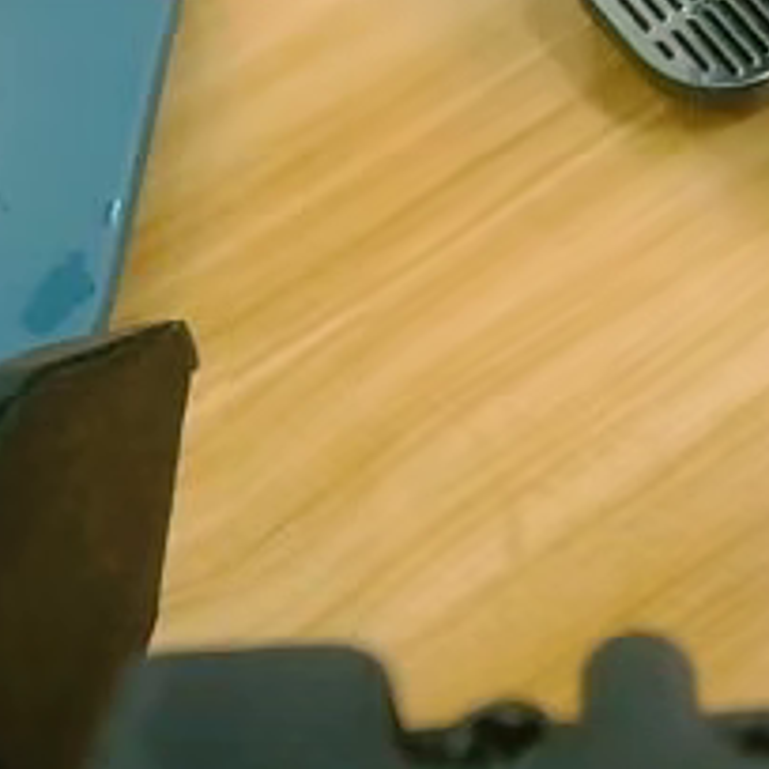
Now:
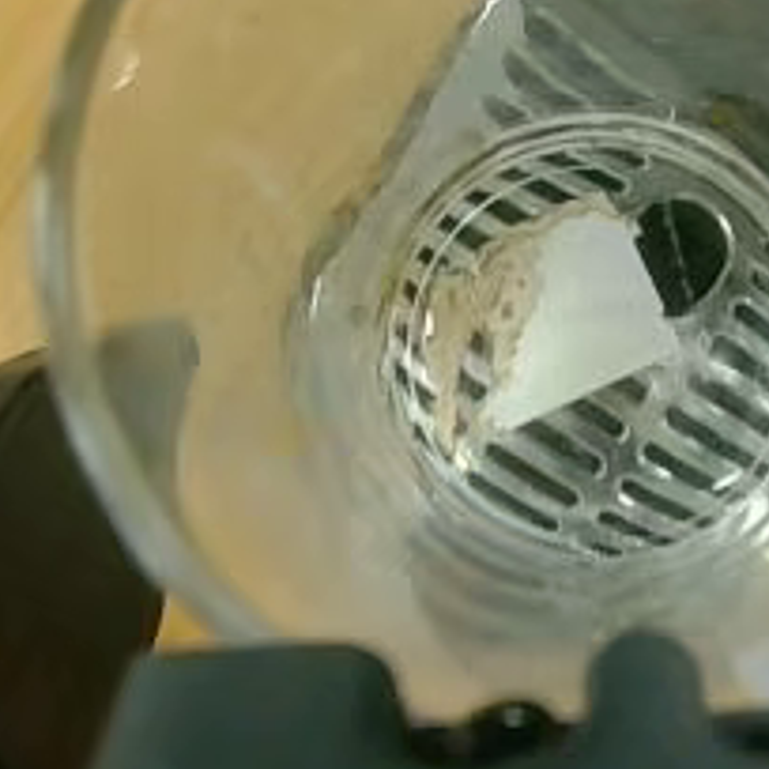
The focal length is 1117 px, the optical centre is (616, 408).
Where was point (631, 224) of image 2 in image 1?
out of view
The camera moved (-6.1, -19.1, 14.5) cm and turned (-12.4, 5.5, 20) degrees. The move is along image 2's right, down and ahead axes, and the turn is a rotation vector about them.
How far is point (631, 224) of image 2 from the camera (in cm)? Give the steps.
Same point in image 1: out of view, so can't triangulate
Estimated depth ≈ 15.2 cm
